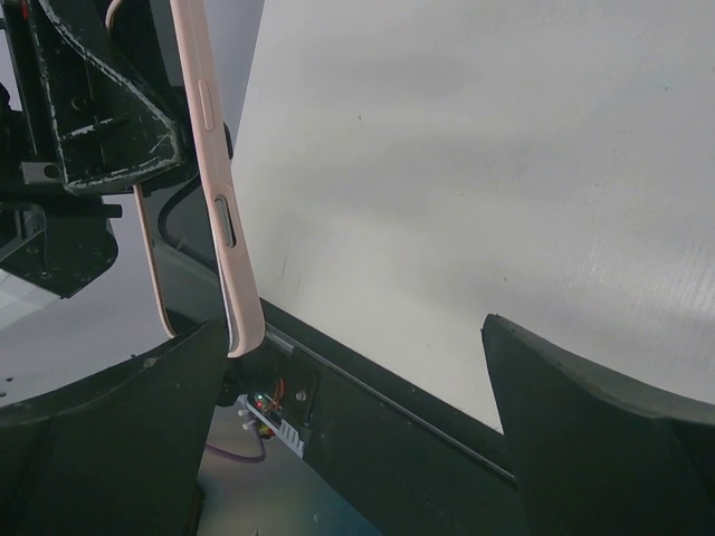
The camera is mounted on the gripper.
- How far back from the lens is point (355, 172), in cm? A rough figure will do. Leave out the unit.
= 53
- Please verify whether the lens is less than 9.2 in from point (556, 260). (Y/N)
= N.
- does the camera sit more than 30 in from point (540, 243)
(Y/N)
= N.
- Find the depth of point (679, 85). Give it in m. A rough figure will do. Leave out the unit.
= 0.31
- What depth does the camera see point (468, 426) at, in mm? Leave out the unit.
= 407
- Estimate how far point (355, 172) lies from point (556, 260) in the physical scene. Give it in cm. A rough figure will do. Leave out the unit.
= 27
